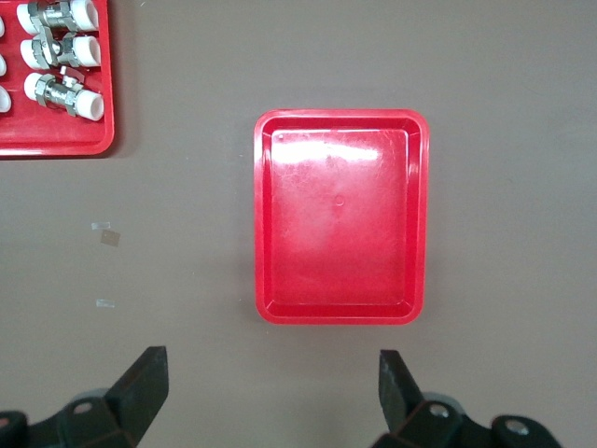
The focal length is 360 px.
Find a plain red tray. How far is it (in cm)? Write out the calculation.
Pixel: (340, 175)
Endpoints: (341, 110), (341, 323)
Span in the image = 323 - 110 = 213 px
Physical span ≈ 32.6 cm
Distance from the camera = focal length · physical span / span in the image = 360 · 32.6 / 213 = 55.1 cm
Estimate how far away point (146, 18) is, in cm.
55.8
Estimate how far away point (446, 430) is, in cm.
9.6
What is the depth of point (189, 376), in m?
0.61
